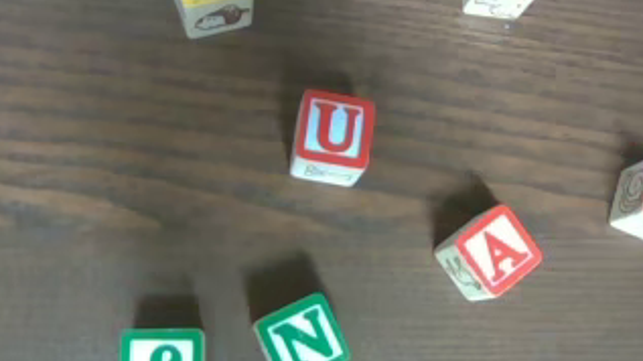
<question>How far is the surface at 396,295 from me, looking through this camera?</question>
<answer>Approximately 29.3 centimeters</answer>
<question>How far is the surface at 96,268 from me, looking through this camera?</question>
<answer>Approximately 27.9 centimeters</answer>
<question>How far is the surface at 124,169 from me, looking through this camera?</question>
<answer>Approximately 29.1 centimeters</answer>
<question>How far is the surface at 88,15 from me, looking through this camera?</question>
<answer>Approximately 30.6 centimeters</answer>
